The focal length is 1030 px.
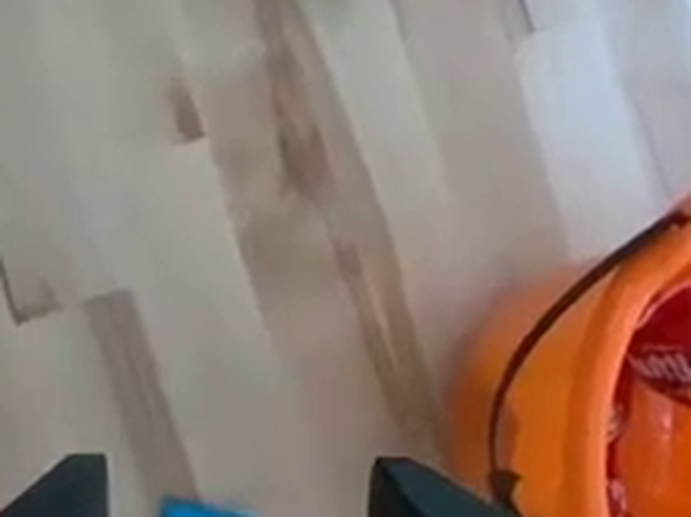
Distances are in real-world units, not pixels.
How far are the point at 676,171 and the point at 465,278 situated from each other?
107 millimetres

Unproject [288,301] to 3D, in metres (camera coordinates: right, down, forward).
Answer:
(-0.022, 0.016, 0.389)

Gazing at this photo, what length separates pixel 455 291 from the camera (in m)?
0.41

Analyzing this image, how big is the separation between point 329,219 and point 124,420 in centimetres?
10.9

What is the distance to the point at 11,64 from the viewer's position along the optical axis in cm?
35.5

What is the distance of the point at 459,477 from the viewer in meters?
0.40

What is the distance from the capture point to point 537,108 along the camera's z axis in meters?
0.43

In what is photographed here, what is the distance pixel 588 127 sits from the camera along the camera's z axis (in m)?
0.44

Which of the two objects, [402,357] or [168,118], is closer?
[168,118]

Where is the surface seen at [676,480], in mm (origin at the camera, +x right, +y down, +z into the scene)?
(129, 89, 428)

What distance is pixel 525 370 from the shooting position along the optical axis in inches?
11.80

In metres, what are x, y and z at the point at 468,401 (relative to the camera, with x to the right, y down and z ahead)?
(0.044, 0.053, 0.388)

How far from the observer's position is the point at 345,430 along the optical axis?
1.292 ft

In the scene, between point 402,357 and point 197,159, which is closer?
point 197,159

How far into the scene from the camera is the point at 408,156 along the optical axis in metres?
0.41

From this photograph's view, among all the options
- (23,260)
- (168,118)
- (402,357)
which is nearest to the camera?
(23,260)

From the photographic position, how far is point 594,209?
442 millimetres

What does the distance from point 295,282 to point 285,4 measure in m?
0.10

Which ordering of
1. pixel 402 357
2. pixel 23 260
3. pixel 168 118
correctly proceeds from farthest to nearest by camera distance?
pixel 402 357 > pixel 168 118 > pixel 23 260

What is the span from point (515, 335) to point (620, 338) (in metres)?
0.09

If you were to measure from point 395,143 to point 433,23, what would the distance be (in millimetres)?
50

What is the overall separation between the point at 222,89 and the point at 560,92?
5.56 inches
